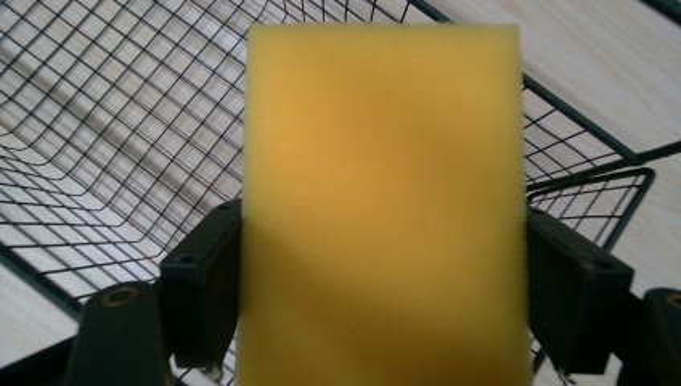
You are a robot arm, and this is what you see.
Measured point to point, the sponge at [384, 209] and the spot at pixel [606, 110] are 191 mm apart.
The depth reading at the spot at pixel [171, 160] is 186 mm.
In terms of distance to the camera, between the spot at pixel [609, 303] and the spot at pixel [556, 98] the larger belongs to the spot at pixel [556, 98].
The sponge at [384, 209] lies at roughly 78 mm from the camera.
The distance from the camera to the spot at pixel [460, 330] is 77 mm.
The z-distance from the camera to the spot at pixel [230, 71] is 192 mm.
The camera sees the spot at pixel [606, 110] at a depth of 196 mm.
